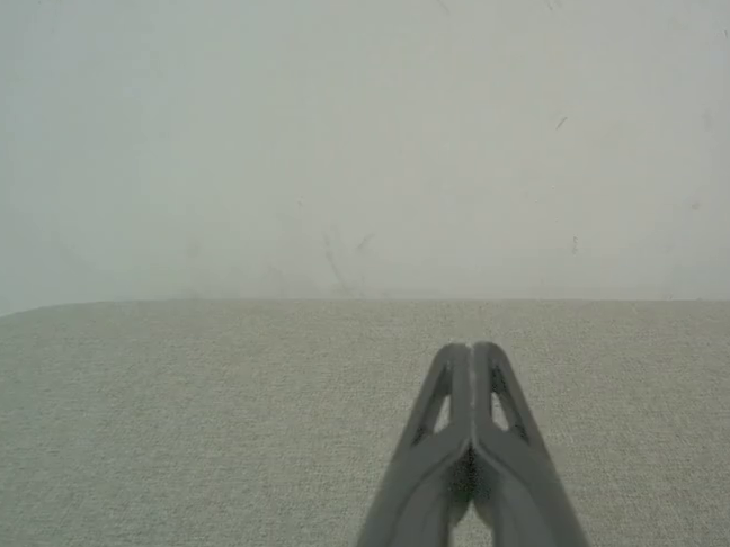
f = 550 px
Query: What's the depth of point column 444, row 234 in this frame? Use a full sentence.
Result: Seen from the camera, point column 444, row 234 lies at a depth of 59.2 cm.
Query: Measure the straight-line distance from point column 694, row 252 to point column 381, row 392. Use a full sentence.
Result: Between point column 694, row 252 and point column 381, row 392, the distance is 42.8 cm.
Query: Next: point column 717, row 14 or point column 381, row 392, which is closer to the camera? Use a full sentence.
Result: Out of point column 717, row 14 and point column 381, row 392, closest to the camera is point column 381, row 392.
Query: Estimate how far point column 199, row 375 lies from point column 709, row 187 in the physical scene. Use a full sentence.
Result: Going straight from point column 709, row 187 to point column 199, row 375 covers 50.4 cm.
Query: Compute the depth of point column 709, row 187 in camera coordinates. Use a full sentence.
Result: Point column 709, row 187 is at a depth of 52.3 cm.
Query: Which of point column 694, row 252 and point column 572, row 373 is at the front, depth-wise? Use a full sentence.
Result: Point column 694, row 252 and point column 572, row 373 differ in depth, and the closer of them is point column 572, row 373.
